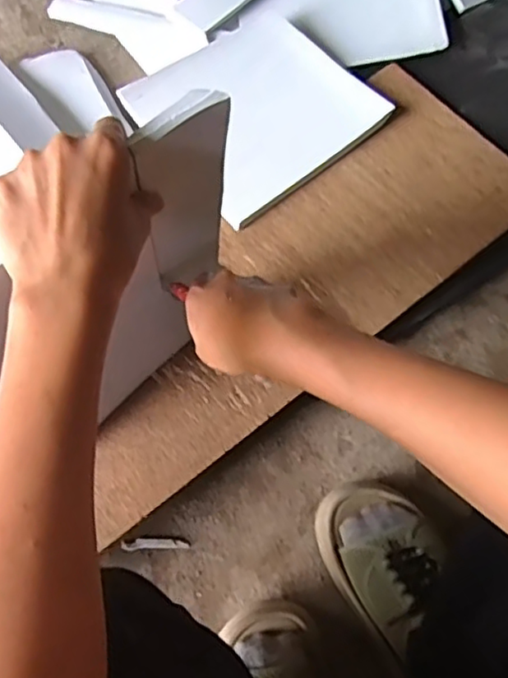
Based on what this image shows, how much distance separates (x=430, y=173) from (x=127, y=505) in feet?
1.454

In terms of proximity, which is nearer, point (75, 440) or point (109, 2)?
point (75, 440)

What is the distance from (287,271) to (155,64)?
357mm

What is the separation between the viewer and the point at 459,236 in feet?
2.080

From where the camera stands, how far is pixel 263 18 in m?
0.702

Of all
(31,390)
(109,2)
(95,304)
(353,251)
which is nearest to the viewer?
(31,390)

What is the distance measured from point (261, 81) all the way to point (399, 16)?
0.631 ft

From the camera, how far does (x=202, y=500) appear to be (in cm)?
63.3

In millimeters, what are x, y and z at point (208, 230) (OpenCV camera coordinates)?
(-34, -80, 465)

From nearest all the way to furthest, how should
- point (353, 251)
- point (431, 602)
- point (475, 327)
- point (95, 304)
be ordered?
point (95, 304), point (431, 602), point (353, 251), point (475, 327)

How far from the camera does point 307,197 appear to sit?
0.647 m

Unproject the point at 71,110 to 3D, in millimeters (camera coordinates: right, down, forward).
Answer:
(-217, -271, 734)

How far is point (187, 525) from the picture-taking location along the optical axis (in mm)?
627

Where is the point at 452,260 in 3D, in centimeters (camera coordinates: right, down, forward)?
(19.2, -7.6, 62.7)

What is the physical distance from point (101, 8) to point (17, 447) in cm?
71.1

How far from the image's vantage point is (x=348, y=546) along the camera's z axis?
0.584 metres

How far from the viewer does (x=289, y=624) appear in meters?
0.567

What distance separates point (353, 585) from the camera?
1.891 ft

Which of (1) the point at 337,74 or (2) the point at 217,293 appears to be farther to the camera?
(1) the point at 337,74

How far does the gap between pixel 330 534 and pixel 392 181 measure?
1.163 ft

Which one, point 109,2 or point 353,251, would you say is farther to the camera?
point 109,2

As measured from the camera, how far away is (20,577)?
21.7 centimetres

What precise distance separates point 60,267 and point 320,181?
16.74 inches
